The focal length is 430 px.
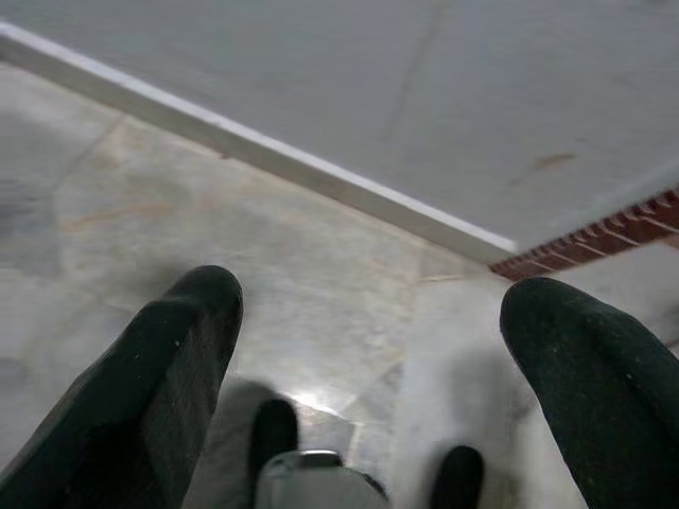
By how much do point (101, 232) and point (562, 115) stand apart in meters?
0.610

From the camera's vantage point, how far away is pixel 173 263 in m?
0.627

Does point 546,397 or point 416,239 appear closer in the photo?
point 546,397

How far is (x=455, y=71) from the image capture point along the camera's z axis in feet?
1.308

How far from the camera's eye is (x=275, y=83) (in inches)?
19.82

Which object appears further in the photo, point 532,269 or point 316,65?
point 532,269

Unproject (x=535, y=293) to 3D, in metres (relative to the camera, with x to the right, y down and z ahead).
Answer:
(0.039, 0.008, 0.089)

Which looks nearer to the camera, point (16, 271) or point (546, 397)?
point (546, 397)

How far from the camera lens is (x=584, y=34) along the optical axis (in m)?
0.326

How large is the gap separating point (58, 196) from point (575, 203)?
27.70 inches

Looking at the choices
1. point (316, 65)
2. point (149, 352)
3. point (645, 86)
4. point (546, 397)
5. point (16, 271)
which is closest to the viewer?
point (149, 352)

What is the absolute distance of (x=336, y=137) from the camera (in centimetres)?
56.0

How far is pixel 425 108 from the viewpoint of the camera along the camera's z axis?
45.6cm

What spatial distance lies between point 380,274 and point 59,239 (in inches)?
18.98

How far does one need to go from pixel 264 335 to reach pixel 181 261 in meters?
0.165

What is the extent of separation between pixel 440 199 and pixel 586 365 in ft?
1.813

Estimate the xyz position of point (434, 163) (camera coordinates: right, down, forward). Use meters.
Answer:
(0.111, -0.116, 0.542)

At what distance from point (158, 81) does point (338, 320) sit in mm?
433

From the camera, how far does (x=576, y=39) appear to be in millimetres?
331

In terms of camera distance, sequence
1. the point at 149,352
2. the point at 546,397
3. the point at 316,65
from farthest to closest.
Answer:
the point at 316,65 > the point at 546,397 > the point at 149,352

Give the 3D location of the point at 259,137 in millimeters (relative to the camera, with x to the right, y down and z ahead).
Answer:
(-124, -171, 615)

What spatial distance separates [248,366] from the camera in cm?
64.1

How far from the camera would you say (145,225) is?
63.4 centimetres
